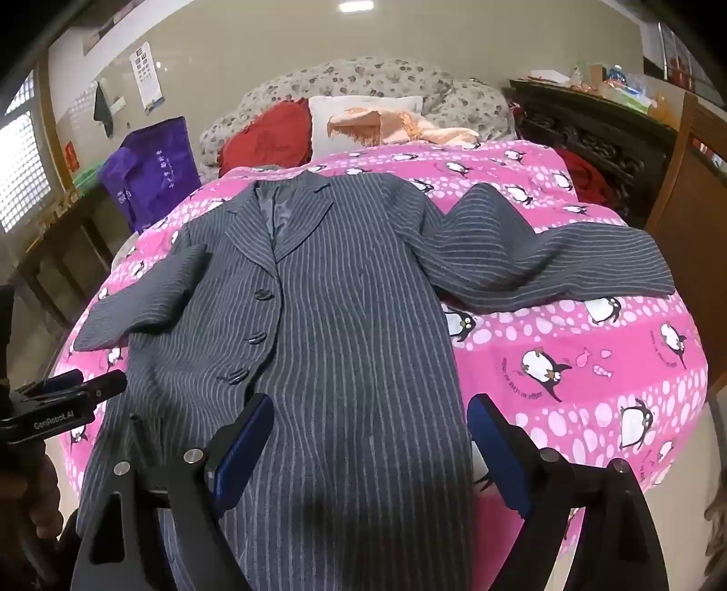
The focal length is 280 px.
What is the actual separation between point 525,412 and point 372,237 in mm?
280

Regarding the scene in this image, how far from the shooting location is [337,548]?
13.8 cm

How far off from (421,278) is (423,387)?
0.123 meters

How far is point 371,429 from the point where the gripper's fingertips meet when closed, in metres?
0.088

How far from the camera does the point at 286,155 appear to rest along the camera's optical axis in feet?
2.765

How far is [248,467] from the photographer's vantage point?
0.084 m

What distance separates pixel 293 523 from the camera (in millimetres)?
150

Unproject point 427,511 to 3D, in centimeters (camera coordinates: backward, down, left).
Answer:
(-15.3, 12.8, -4.1)

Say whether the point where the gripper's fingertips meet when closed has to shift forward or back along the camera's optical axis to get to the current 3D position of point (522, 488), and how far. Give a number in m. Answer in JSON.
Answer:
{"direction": "back", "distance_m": 0.068}

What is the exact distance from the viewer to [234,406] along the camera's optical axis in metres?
0.195

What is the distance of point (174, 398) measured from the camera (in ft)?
0.754

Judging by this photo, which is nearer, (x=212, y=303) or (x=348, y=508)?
(x=348, y=508)

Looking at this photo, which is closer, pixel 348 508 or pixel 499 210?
pixel 348 508

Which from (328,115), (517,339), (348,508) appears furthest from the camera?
(328,115)

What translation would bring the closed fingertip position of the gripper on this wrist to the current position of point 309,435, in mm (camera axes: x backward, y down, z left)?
(-68, 51, 44)

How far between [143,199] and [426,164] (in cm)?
80.1

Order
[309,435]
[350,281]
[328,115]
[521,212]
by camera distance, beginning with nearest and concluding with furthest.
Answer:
[309,435]
[350,281]
[521,212]
[328,115]

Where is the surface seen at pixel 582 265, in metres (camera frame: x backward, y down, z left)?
(-0.257, -0.066, -0.261)

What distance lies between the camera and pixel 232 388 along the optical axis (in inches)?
8.10

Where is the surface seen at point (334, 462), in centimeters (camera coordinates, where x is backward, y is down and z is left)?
(-18.4, 10.3, 2.2)

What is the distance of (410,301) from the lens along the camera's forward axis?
0.921 ft

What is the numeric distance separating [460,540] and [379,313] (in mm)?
221

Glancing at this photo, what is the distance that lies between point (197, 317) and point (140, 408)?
0.482ft

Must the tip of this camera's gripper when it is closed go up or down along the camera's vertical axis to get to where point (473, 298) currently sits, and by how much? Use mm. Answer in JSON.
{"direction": "up", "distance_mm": 59}

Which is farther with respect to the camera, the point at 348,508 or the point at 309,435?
the point at 309,435

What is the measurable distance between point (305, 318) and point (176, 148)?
2.686 feet

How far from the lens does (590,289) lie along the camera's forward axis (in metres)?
0.245
